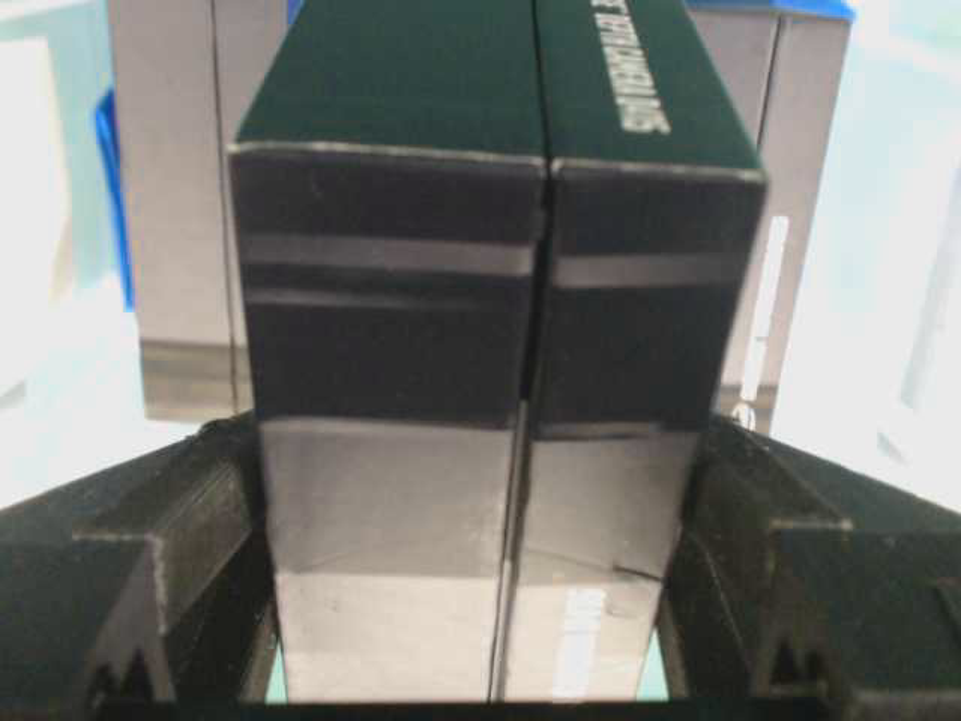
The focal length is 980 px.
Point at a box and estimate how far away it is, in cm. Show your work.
Position in the image: (481, 377)
Opposite edges: (251, 350), (526, 350)
Apparent size = 526 - 251 = 275 px
Real size ≈ 3.1 cm
Distance = focal length · real size / apparent size = 980 · 3.1 / 275 = 11.0 cm
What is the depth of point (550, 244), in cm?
10.0
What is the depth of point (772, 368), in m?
0.320
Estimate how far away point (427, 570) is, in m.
0.130
